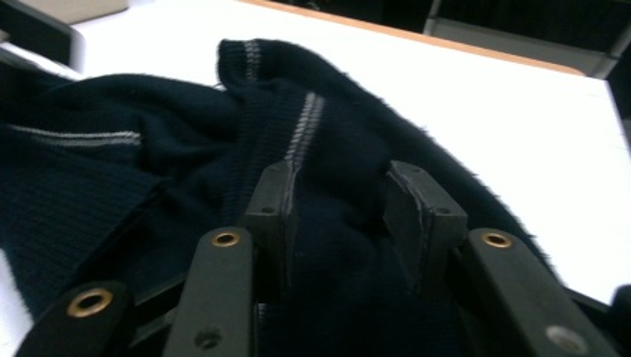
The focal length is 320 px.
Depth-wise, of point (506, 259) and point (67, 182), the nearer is point (506, 259).
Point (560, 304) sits 5.3 cm from the camera.
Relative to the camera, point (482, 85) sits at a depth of 36.2 cm.
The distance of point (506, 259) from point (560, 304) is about 1.2 cm.
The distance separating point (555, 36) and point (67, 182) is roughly 180.0 cm.
